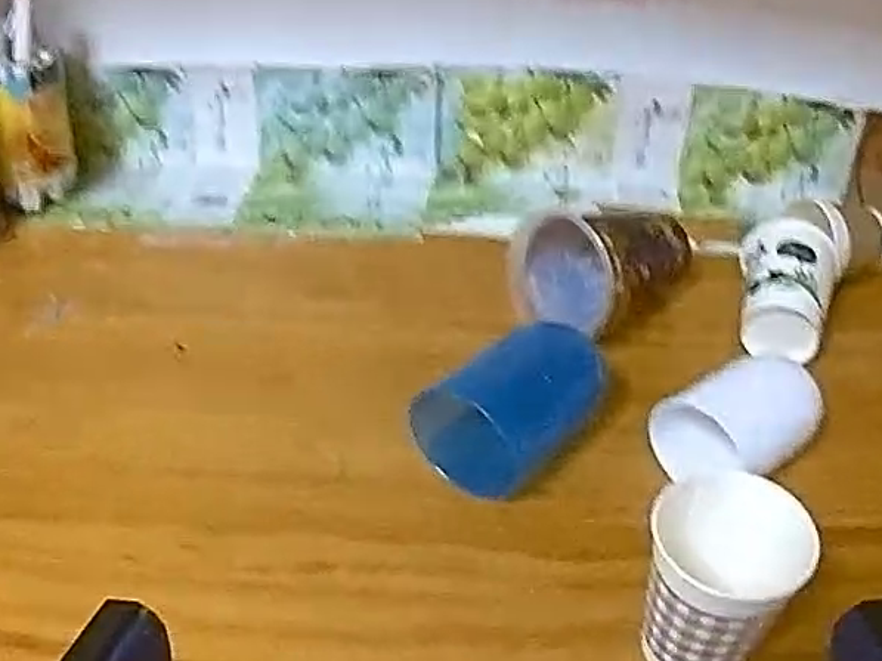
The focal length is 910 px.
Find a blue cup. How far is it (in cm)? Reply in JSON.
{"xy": [516, 405], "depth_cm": 46.5}
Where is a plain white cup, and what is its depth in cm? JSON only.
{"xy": [746, 419], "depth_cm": 46.8}
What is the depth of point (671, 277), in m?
0.617
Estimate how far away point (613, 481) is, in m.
0.500
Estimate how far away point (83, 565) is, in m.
0.426
